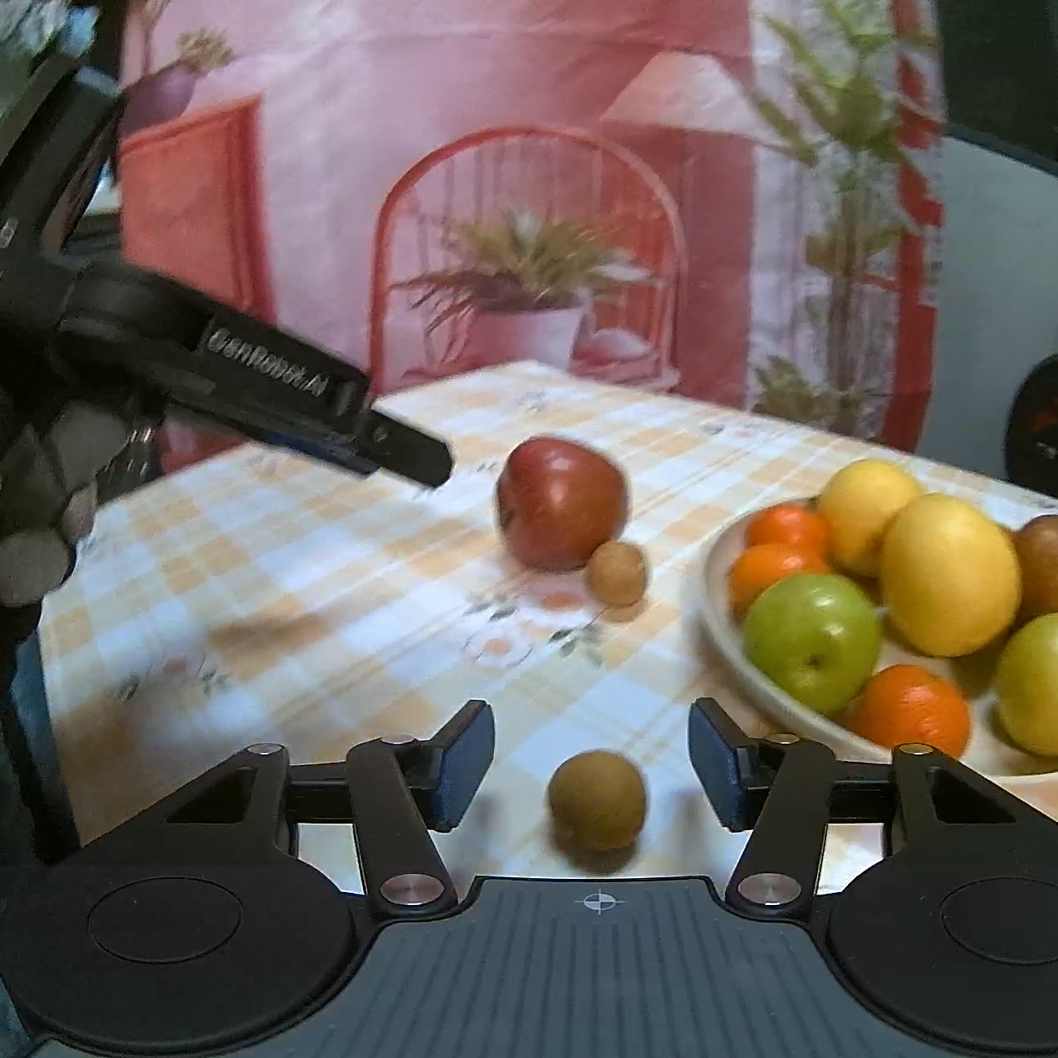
The location of the small brown fruit at <617, 574>: how do I move the red apple at <561, 503> there, using the camera's left/right, up/down and forward/back? Use centimeters. Use signs: + is left and down and forward. Format: JSON
Answer:
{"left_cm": -2.2, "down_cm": 2.9, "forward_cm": -0.3}
the spot where the small brown fruit at <617, 574> is: what camera-relative move (left/right, up/down, forward/back) gets the cream plate at <719, 587> there? Use centimeters. Count left and down and forward as positive. Format: JSON
Answer:
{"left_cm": 3.9, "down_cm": -0.5, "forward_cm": 1.2}
To be at the brown kiwi, must the small brown fruit at <617, 574> go farther from the camera or closer to it? Format: JSON
Answer:
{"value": "closer"}
Would the small brown fruit at <617, 574> be too wide for fingers opened to 5 cm? Format: JSON
Answer:
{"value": false}
Which way in the image, up or down, should the robot move the red apple to put it at the brown kiwi? Format: JSON
Answer:
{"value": "down"}
